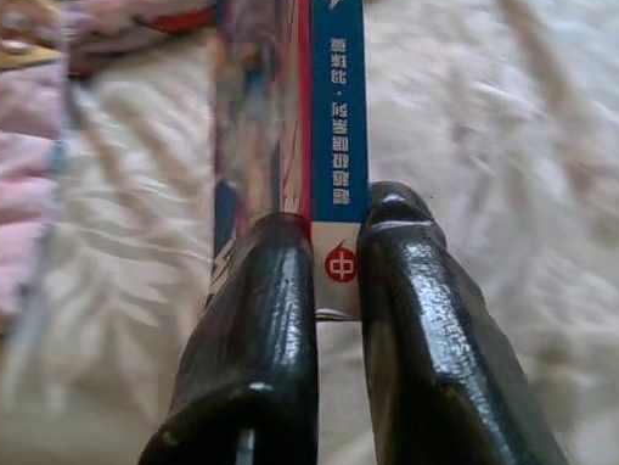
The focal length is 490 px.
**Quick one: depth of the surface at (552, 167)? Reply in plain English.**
From the viewpoint of this photo, the surface at (552, 167) is 30.4cm away.

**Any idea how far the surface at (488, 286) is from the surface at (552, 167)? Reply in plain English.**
A straight line from the surface at (488, 286) to the surface at (552, 167) would be 10.7cm long.

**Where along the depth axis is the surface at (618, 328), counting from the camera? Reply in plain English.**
In camera coordinates, the surface at (618, 328) has a depth of 23.1cm.

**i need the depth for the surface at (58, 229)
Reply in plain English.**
In camera coordinates, the surface at (58, 229) has a depth of 28.5cm.

